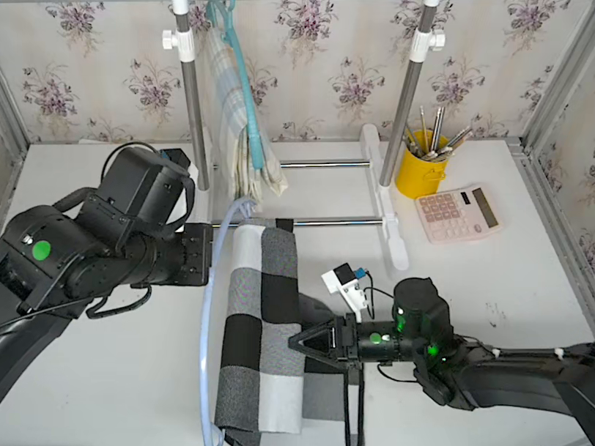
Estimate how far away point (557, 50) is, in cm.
108.3
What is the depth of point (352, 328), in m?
0.73
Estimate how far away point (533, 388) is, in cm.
54.8
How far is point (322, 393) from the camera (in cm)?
86.2
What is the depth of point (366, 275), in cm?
79.8
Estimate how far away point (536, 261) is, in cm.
103.9
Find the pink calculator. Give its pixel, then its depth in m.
(467, 212), 1.080 m
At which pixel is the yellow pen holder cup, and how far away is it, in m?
(422, 165), 1.055 m
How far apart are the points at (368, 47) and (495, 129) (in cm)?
40.1
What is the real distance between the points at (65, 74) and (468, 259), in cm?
90.8
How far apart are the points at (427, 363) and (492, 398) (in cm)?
9.8
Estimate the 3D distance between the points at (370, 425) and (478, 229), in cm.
44.6
